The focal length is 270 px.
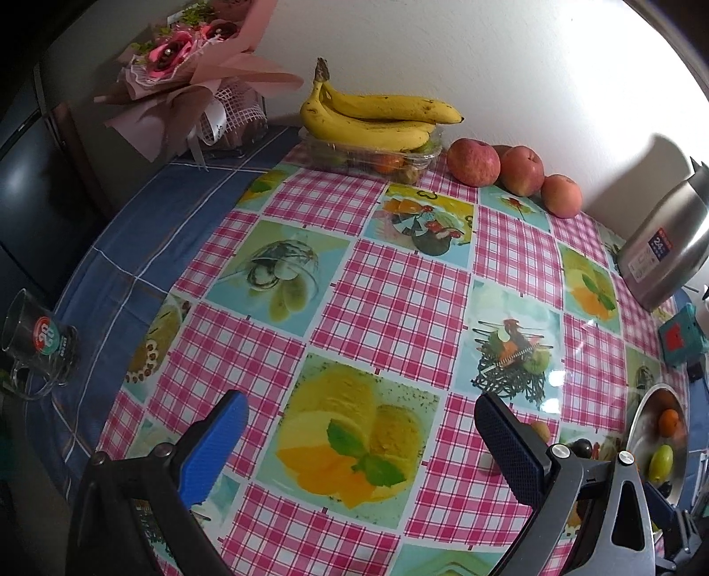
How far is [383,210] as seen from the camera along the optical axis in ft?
0.974

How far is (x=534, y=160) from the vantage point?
0.296 m

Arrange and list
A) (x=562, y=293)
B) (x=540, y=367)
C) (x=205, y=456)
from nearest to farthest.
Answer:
(x=205, y=456)
(x=540, y=367)
(x=562, y=293)

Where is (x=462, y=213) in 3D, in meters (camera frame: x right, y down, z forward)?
(0.127, -0.121, 0.302)

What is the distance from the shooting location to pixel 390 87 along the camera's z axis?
0.313 m

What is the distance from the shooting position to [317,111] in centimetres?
27.4

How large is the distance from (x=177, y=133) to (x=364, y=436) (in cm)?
40.3

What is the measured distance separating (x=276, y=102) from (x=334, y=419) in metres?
0.513

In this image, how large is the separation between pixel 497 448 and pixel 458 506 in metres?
0.131

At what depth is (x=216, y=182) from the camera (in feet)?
1.094

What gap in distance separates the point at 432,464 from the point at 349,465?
2.48 inches

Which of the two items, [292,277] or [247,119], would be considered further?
[247,119]

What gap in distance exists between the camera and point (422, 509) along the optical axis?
0.161 m

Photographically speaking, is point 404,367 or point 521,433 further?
point 404,367

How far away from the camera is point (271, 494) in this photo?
16.3 centimetres

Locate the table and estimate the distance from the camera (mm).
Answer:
(399, 306), 242 mm

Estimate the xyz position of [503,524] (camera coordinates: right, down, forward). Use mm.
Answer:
(119, 175, 149)

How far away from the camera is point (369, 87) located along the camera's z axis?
0.321 metres
